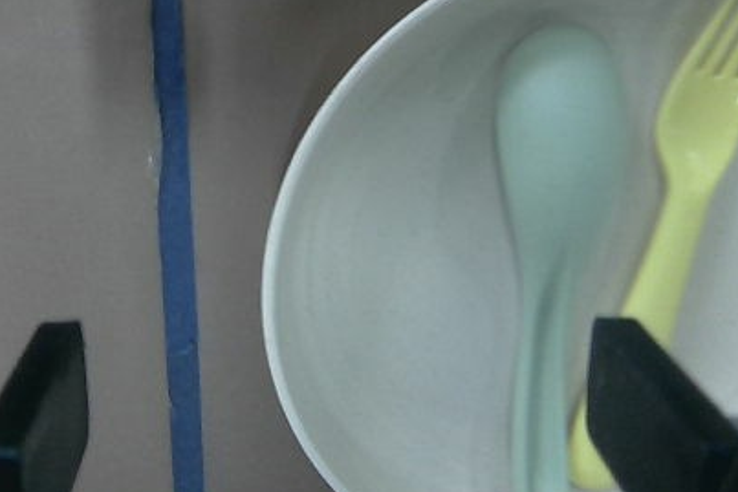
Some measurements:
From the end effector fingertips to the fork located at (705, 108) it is 5.7 inches.
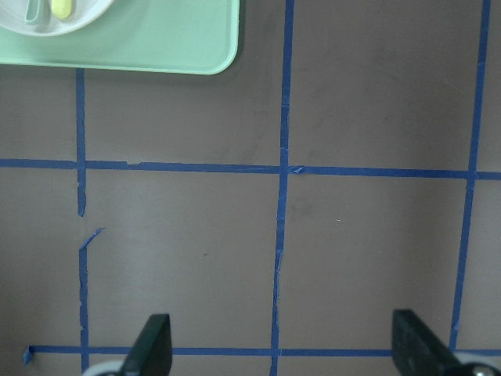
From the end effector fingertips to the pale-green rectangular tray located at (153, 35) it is 14.5 inches.
